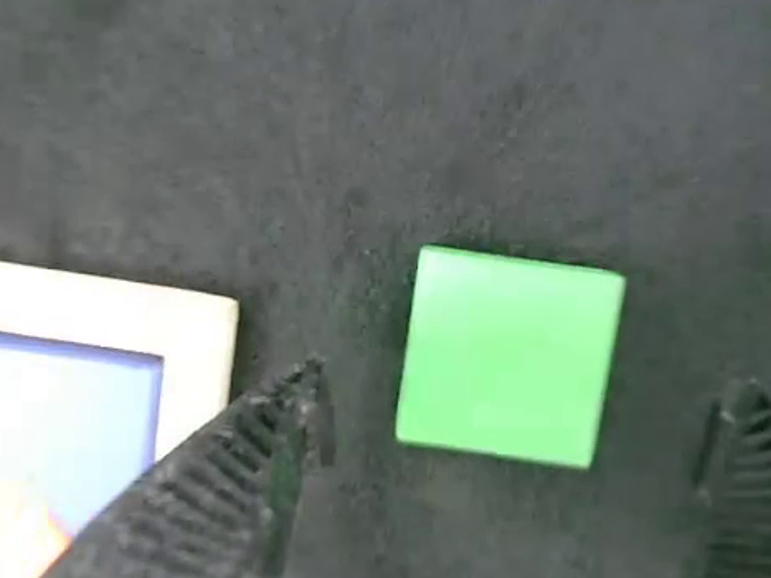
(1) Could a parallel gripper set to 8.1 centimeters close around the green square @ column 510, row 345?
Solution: yes
